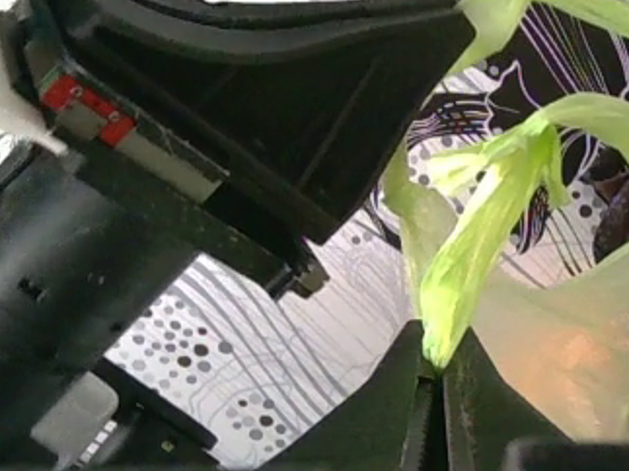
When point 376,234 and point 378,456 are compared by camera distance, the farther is point 376,234.
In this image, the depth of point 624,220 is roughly 77.4 cm.
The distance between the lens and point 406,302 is 86.5 cm.
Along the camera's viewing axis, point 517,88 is 79.1 cm out.
